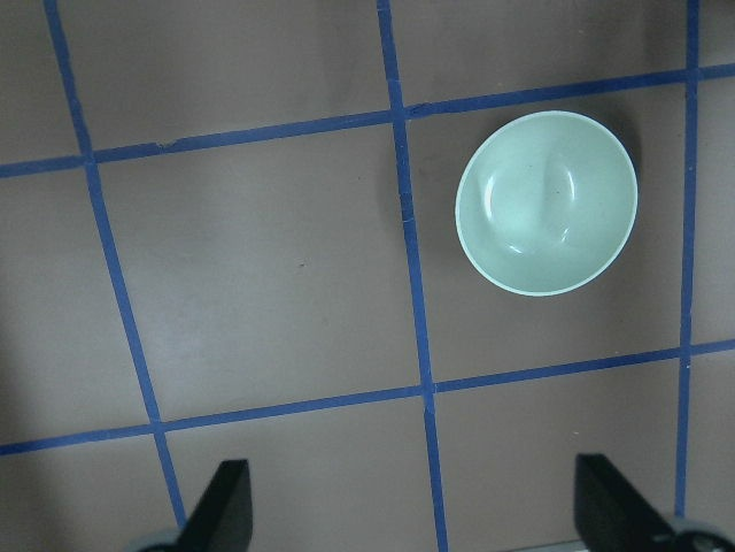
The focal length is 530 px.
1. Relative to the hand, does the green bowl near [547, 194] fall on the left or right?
Easy: right.
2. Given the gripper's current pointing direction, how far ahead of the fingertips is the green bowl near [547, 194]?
29.0 cm.
